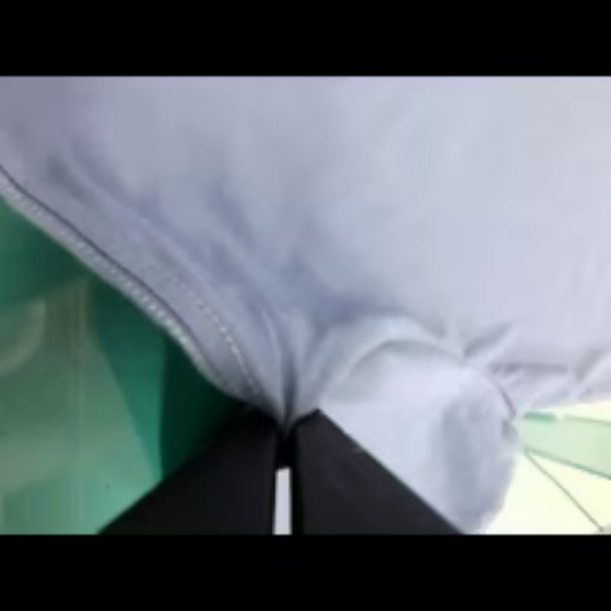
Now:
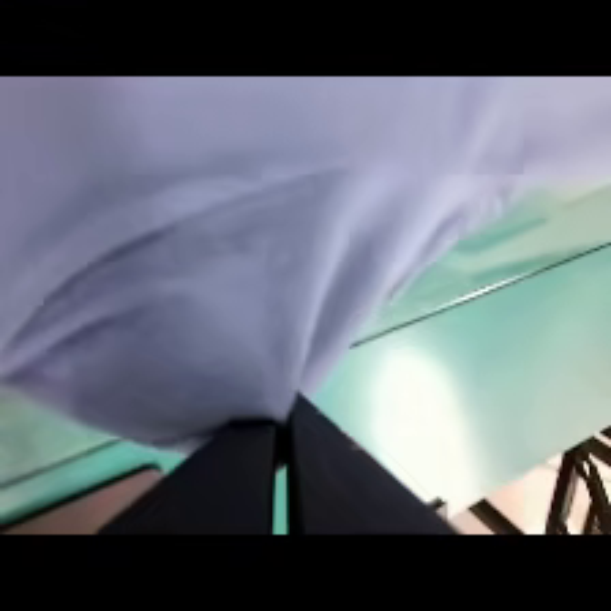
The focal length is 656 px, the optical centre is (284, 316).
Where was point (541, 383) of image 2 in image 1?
out of view
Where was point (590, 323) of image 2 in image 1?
out of view
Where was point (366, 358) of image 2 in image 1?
out of view
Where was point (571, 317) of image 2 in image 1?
out of view
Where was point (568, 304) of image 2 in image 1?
out of view
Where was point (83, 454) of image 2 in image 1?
out of view
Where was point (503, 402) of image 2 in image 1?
out of view
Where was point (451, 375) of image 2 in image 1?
out of view
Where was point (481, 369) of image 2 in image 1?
out of view
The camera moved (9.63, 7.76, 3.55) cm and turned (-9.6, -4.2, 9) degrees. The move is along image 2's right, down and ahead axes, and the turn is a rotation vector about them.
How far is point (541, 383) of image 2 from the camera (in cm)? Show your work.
Same point in image 1: out of view, so can't triangulate
Depth ≈ 47.9 cm
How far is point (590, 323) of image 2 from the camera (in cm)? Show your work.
Same point in image 1: out of view, so can't triangulate
Depth ≈ 48.1 cm
